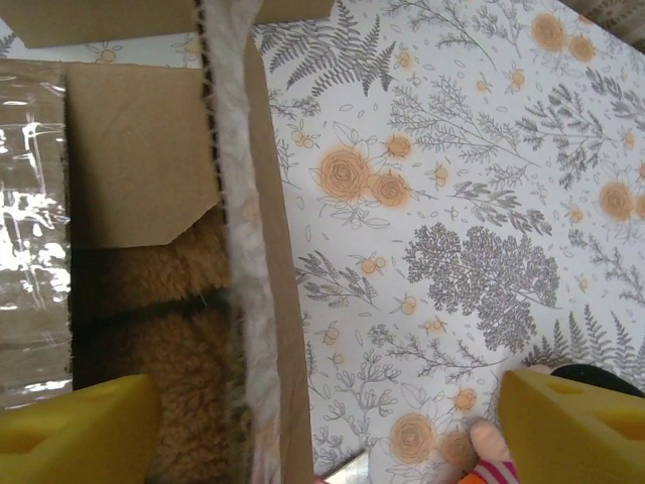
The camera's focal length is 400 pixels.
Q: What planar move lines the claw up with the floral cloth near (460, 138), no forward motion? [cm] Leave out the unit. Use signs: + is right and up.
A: (+12.3, +0.6)
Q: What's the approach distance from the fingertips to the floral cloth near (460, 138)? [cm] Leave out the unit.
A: 29.0
